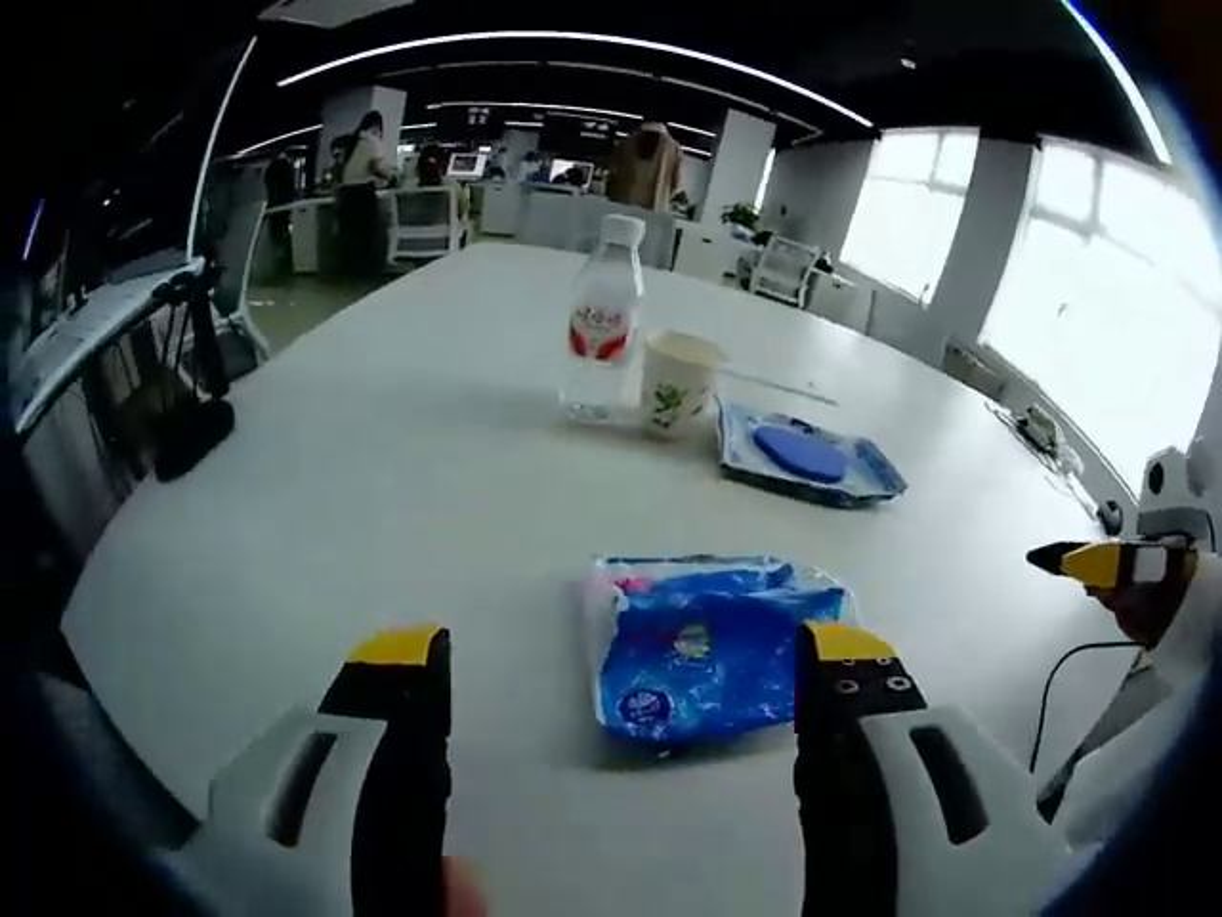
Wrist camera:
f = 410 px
So how far away from us is the paper cup at <680, 362> in this picture? Measure in centimetres.
roughly 30.5 cm
The paper cup at <680, 362> — how wide is it in reality? Measure in centimetres.
roughly 5.7 cm
The paper cup at <680, 362> is how far from the blue plastic tissue pack at <690, 635>? Measure in centimetres.
roughly 20.3 cm
What does the paper cup at <680, 362> measure lengthwise? Measure in centimetres.
roughly 9.6 cm
